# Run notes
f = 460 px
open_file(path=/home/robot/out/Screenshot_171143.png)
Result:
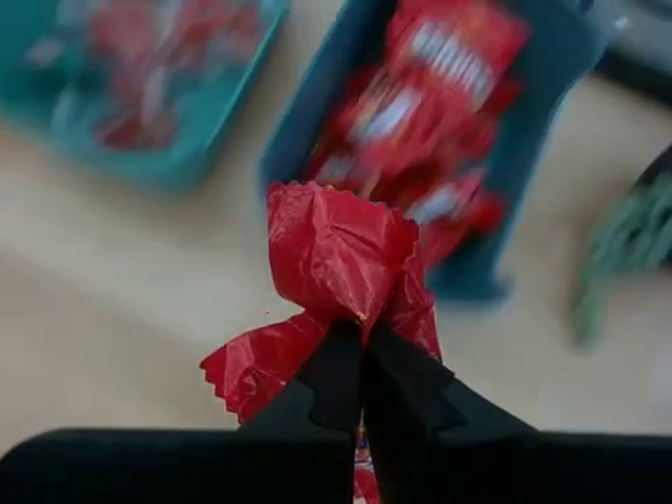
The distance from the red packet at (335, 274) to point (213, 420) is 20.6 cm.
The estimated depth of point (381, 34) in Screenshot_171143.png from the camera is 30.2 cm.
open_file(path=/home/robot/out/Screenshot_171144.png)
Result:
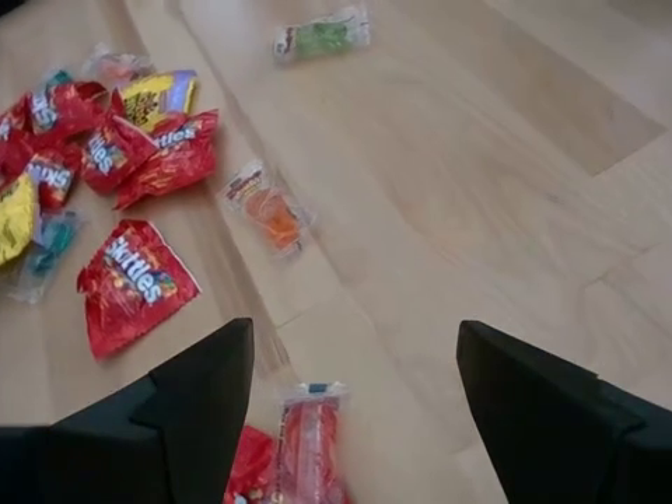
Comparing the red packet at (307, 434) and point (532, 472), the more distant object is the red packet at (307, 434).
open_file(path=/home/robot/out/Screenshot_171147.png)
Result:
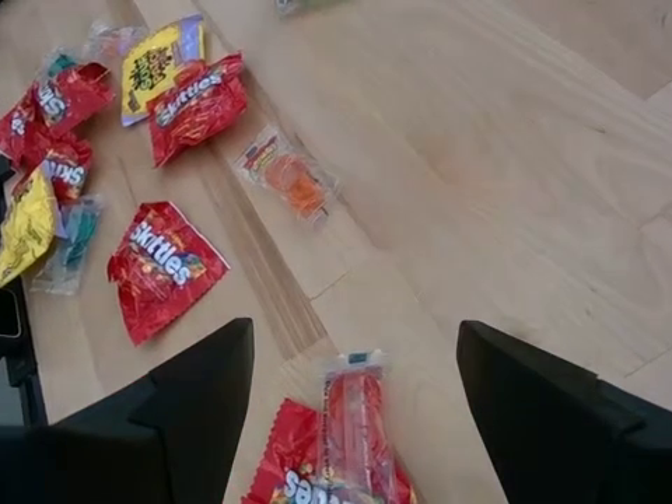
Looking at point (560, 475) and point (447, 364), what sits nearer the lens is point (560, 475).
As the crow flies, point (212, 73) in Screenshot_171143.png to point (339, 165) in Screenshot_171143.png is 11.2 cm.
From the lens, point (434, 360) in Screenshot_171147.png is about 20.8 cm away.
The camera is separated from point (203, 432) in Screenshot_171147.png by 7.0 cm.
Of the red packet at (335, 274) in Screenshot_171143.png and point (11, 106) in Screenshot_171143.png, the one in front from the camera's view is the red packet at (335, 274) in Screenshot_171143.png.
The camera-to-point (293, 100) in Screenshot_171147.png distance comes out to 29.5 cm.
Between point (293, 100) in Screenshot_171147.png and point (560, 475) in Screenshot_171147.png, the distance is 26.8 cm.
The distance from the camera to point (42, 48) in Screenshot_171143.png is 26.1 cm.
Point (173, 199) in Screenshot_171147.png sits 30.0 cm from the camera.
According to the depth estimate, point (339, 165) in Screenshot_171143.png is 28.1 cm from the camera.
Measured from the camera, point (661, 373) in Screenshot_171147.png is 17.8 cm away.
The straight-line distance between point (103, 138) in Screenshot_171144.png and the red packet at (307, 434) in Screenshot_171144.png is 25.2 cm.
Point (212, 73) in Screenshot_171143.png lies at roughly 30.3 cm from the camera.
